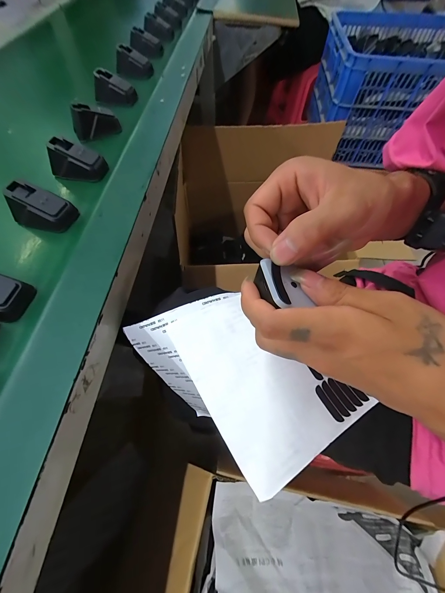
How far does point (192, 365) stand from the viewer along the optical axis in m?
0.241

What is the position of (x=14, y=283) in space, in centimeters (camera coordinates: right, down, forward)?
(-20.3, -1.2, 24.7)

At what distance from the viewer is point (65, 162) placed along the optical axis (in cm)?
34.3

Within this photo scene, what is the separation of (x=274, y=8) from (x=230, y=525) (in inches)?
59.93

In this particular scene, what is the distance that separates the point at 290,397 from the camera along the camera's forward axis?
0.241 m

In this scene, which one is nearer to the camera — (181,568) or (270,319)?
(270,319)

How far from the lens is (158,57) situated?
0.561m

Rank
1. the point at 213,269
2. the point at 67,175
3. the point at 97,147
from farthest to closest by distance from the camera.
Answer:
the point at 213,269, the point at 97,147, the point at 67,175

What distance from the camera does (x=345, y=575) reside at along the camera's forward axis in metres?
0.406

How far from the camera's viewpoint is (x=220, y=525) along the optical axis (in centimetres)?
42.2

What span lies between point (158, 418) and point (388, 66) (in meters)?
1.256

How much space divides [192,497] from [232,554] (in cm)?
9.9

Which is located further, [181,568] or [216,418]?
[181,568]

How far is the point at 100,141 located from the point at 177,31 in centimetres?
44.6

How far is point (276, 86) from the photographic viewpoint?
4.488 feet

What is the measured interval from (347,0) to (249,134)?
829 millimetres

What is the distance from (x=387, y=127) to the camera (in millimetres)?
787

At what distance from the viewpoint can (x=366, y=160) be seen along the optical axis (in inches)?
34.33

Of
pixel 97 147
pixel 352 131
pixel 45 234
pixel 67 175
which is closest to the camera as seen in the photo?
pixel 45 234

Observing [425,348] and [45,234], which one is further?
[45,234]

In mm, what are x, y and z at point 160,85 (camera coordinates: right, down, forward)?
(-122, -416, 500)

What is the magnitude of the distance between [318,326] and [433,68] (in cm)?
93.2

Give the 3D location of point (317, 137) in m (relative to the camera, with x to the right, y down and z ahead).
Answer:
(0.288, -0.481, 0.766)
